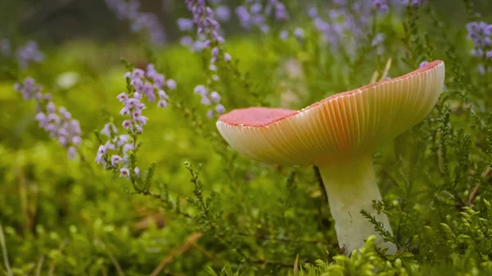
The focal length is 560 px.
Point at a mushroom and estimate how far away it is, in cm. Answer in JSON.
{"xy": [339, 142], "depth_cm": 16.1}
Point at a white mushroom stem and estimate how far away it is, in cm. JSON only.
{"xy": [353, 200], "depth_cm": 17.8}
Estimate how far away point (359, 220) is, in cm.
17.8
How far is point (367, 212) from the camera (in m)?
0.176
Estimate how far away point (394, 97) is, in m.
0.151
